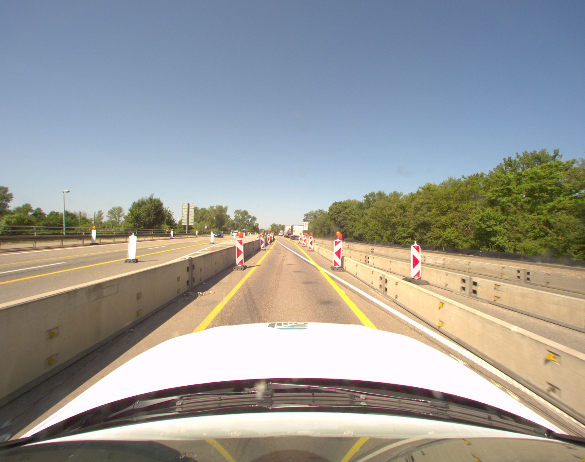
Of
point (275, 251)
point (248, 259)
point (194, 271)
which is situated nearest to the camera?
point (194, 271)

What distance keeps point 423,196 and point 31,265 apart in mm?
35455

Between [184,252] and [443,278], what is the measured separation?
51.3ft

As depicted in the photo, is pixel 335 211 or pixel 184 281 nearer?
pixel 184 281

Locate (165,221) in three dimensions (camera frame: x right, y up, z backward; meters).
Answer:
(-27.36, 2.02, -51.24)

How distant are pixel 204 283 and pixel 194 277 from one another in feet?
2.25

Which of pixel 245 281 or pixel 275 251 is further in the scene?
pixel 275 251

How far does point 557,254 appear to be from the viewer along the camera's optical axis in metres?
16.8

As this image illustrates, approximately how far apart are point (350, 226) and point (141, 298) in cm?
5194

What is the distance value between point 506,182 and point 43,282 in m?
30.4

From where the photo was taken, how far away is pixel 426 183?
35114 mm

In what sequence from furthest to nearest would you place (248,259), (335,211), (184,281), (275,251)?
(335,211), (275,251), (248,259), (184,281)

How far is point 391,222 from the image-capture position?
128 feet

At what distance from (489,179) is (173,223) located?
179 feet

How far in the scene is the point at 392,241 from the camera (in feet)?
125

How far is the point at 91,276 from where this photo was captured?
755cm

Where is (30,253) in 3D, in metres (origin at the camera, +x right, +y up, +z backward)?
(-14.24, -1.19, -12.71)

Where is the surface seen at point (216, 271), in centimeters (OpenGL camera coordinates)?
(-264, -136, -826)

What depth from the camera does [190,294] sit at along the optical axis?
5.67 meters

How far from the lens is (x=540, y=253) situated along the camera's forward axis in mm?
17812

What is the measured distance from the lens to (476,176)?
29.3 metres

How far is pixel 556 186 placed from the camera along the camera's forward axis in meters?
20.6

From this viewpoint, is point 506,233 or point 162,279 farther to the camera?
point 506,233
